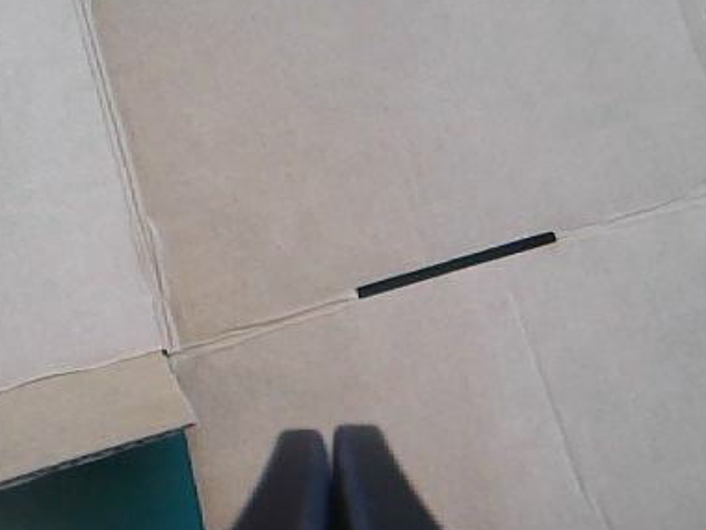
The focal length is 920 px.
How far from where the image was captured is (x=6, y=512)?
25.2 centimetres

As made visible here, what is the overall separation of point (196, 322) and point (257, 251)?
0.028m

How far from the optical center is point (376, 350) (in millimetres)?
267

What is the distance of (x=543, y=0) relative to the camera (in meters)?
0.301

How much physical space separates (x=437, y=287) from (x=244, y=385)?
0.209 ft

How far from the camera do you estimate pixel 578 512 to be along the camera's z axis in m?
0.256

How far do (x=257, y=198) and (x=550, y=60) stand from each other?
10.4cm

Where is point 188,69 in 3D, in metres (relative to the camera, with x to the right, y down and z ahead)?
(-0.053, -0.063, 0.292)

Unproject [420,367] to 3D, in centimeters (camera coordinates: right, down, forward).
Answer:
(2.0, 3.0, 26.6)

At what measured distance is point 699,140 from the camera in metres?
0.289

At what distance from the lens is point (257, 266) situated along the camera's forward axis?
0.274 metres

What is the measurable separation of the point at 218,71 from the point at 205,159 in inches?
1.19

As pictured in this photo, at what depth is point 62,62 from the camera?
0.291 m

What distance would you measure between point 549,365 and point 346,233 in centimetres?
7.1

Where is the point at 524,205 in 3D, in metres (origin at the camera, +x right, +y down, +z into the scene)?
(0.052, -0.018, 0.281)

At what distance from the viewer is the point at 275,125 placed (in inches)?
11.30

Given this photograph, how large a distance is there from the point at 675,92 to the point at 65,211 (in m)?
0.193

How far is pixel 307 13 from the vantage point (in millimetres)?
298
